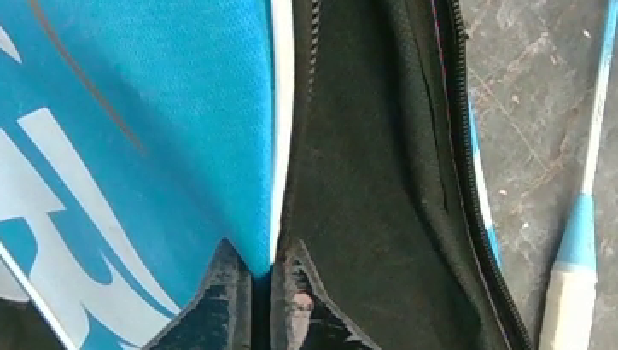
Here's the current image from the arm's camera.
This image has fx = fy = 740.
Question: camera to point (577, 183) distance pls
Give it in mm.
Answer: about 463 millimeters

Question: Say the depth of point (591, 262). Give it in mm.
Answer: about 443 millimeters

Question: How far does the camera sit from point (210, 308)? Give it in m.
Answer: about 0.104 meters

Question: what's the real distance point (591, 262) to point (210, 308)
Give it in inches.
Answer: about 15.2 inches

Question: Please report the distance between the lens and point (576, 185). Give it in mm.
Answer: about 462 millimeters

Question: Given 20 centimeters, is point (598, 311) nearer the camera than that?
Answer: no

